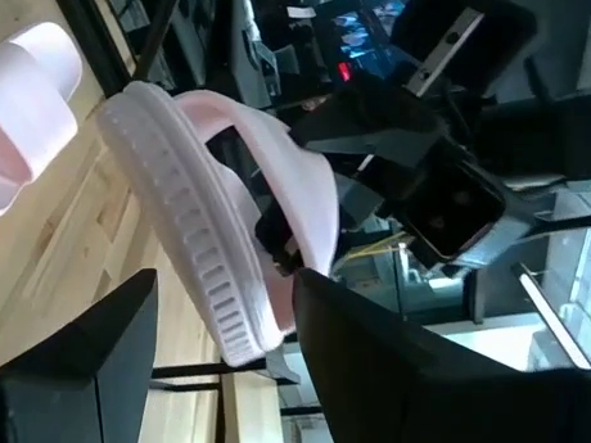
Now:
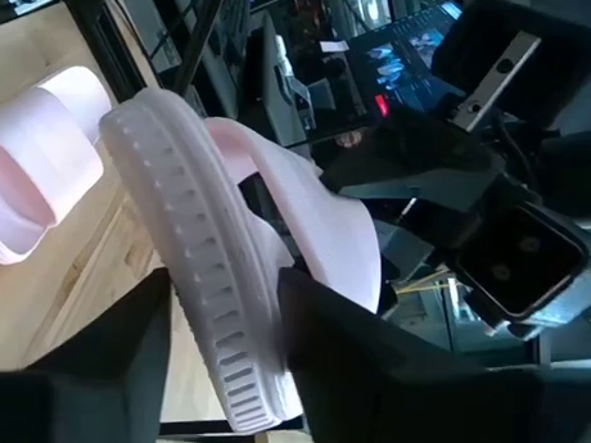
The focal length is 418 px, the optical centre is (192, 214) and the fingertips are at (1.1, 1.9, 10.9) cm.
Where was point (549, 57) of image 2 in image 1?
[490, 31]
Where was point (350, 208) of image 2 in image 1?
[314, 162]
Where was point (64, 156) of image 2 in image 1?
[39, 112]
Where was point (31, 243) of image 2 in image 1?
[8, 199]
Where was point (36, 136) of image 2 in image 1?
[11, 92]
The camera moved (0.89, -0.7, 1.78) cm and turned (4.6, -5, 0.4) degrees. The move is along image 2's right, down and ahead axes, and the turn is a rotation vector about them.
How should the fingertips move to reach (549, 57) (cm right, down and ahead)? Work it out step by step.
In image 1: (490, 31)
Lens distortion: small
Corrected for the turn = (490, 31) rotated by (-4.6, 5, -0.4) degrees = (536, 57)
Shift in x = 536 − 549 = -13 px
Pixels from centre = 536 − 192 = 344 px
Depth = (focal length × move right − pixels from centre × move ahead) / shift = (418 × 0.89 − 344 × 1.78) / (-13) = (372.02 − 612.32) / (-13) = -240.3 / (-13) = 18.5 cm
Right of the camera ≈ 16.0 cm
Down from the camera ≈ -7.1 cm
From the fingertips = (right, down, depth) − fingertips = (16.0, -7.1, 18.5) − (1.1, 1.9, 10.9) = (14.9, -9.0, 7.6) cm
Between the fingers? no
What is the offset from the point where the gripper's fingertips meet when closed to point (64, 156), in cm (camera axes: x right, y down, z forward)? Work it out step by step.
In image 1: (39, 112)
Lens distortion: small
Corrected for the turn = (39, 112) rotated by (-4.6, 5, -0.4) degrees = (81, 150)
Shift in x = 81 − 64 = 17 px
Pixels from centre = 81 − 192 = -111 px
Depth = (focal length × move right − pixels from centre × move ahead) / shift = (418 × 0.89 − (-111) × 1.78) / 17 = (372.02 − (-197.58)) / 17 = 569.6 / 17 = 33.5 cm
Right of the camera = (x − centre x) × depth / focal length = (64 − 192) × 33.5 / 418 = -10.3 cm
Down from the camera = (y − centre y) × depth / focal length = (156 − 214) × 33.5 / 418 = -4.6 cm
From the fingertips = (right, down, depth) − fingertips = (-10.3, -4.6, 33.5) − (1.1, 1.9, 10.9) = (-11.4, -6.5, 22.6) cm
Between the fingers? no
